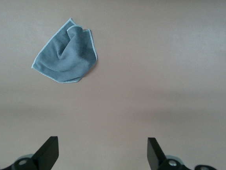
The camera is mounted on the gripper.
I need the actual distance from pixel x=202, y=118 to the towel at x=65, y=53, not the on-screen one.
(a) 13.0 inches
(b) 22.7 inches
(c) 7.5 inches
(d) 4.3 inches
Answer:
b
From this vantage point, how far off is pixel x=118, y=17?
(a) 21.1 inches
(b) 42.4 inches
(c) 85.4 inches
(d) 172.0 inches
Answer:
a
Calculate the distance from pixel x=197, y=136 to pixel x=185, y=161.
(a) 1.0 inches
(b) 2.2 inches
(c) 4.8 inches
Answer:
c
